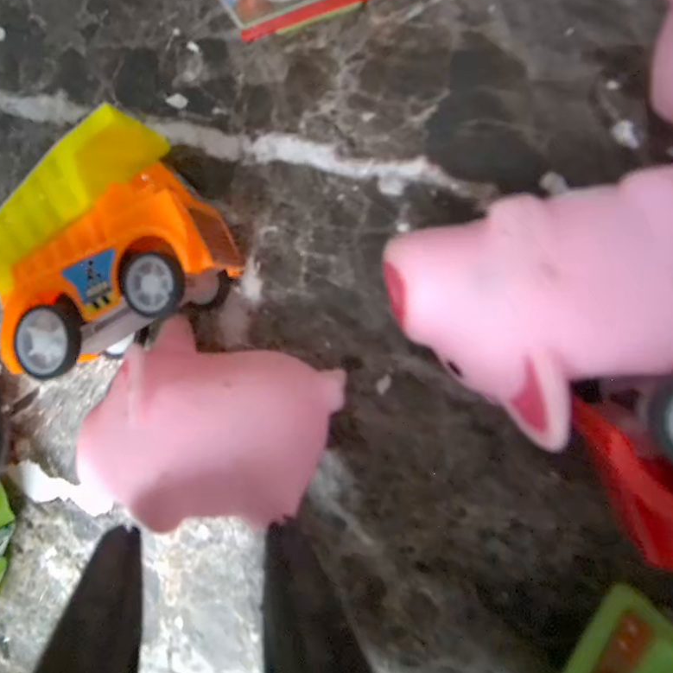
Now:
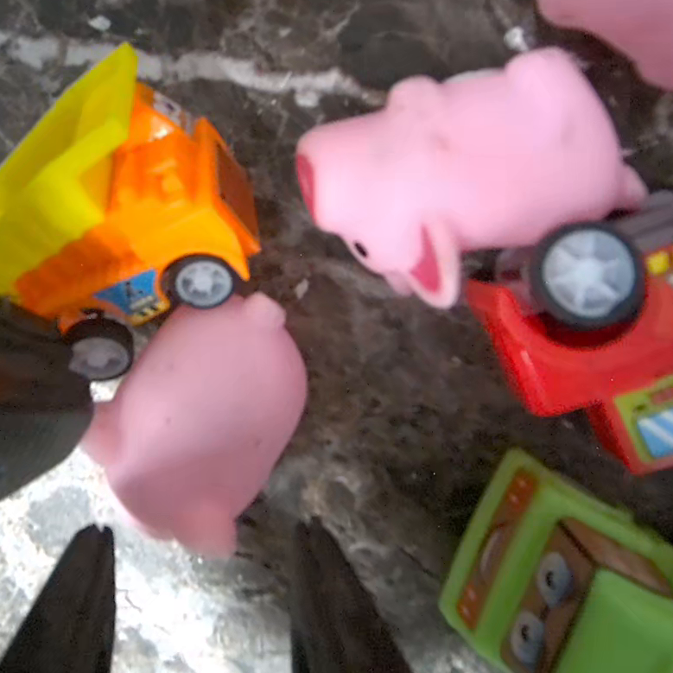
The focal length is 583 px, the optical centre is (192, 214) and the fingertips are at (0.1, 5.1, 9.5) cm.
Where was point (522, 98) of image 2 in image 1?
[640, 223]
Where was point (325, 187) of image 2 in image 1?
[417, 304]
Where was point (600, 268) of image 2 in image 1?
out of view
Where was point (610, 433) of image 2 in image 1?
out of view
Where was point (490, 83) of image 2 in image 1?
[603, 203]
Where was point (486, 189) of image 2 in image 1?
[600, 321]
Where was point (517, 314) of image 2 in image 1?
[632, 457]
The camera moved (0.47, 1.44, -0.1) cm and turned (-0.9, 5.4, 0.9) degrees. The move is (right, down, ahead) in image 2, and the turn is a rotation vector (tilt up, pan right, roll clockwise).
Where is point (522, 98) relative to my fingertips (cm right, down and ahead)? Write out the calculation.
Match in image 1: (640, 223)
Lens distortion: small
Without the rotation = (640, 223) rotated by (0.9, -5.4, -0.9) degrees = (558, 207)
Shift in y = 207 - 98 = 109 px
Pixels from centre = 207 - 214 = -7 px
Depth = (focal length · move down - pixels from centre · move ahead) / shift = (583 · 1.44 - (-7) · (-0.1)) / 109 = (839.52 - 0.7) / 109 = 838.82 / 109 = 7.7 cm
Right of the camera = (x - centre x) · depth / focal length = (522 - 192) · 7.7 / 583 = 4.4 cm
Down from the camera = (y - centre y) · depth / focal length = (98 - 214) · 7.7 / 583 = -1.5 cm
From the fingertips = (right, down, depth) - fingertips = (4.4, -1.5, 7.7) - (0.1, 5.1, 9.5) = (4.3, -6.6, -1.8) cm
Would the fingertips close on that exact spot? no
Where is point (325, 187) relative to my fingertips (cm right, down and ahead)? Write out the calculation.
Match in image 1: (417, 304)
Lens distortion: small
Without the rotation = (417, 304) rotated by (0.9, -5.4, -0.9) degrees = (357, 289)
Shift in y = 289 - 187 = 102 px
Pixels from centre = 289 - 214 = 75 px
Depth = (focal length · move down - pixels from centre · move ahead) / shift = (583 · 1.44 - 75 · (-0.1)) / 102 = (839.52 - (-7.5)) / 102 = 847.02 / 102 = 8.3 cm
Right of the camera = (x - centre x) · depth / focal length = (325 - 192) · 8.3 / 583 = 1.9 cm
Down from the camera = (y - centre y) · depth / focal length = (187 - 214) · 8.3 / 583 = -0.4 cm
From the fingertips = (right, down, depth) - fingertips = (1.9, -0.4, 8.3) - (0.1, 5.1, 9.5) = (1.8, -5.5, -1.2) cm
Would the fingertips close on that exact spot? no
